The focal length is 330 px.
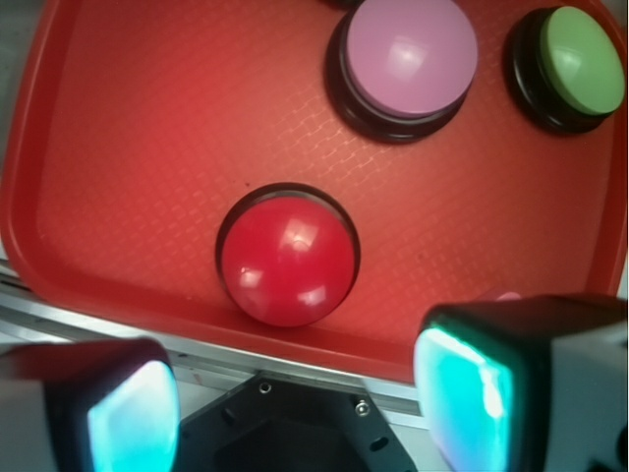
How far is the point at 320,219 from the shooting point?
0.169 m

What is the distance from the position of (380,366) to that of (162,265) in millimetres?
150

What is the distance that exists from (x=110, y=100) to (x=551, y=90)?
0.265 m

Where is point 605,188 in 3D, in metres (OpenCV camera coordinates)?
(0.214, -0.037, 0.205)

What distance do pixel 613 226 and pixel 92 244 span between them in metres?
0.348

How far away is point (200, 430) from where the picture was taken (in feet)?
0.632

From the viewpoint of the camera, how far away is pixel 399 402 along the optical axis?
204 mm

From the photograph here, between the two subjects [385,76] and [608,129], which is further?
[608,129]

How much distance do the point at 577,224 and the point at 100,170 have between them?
0.315m

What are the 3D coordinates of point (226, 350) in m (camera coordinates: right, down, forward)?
(-0.044, 0.068, 0.198)

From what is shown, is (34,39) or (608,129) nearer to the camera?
(34,39)

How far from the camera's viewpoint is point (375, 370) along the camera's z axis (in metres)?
0.199

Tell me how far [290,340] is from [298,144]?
0.120 metres

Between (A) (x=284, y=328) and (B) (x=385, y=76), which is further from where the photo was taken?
(A) (x=284, y=328)

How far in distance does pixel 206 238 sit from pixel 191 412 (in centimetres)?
11.3

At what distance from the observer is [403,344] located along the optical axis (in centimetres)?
21.1

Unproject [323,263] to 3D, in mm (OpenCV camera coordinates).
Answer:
(13, 12, 169)

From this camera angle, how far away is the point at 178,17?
18.9 cm

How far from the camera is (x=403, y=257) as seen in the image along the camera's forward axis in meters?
0.205

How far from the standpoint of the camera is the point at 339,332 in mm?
208

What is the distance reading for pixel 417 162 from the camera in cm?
20.0
